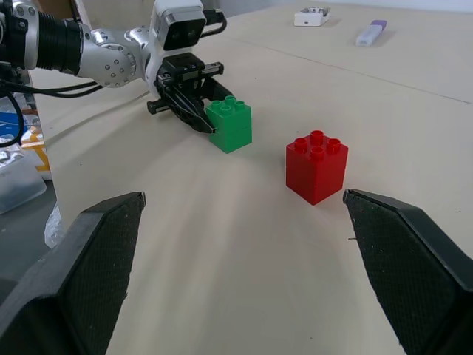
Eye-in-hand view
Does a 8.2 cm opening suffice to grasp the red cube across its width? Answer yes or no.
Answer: yes
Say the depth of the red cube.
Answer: 19.5 cm
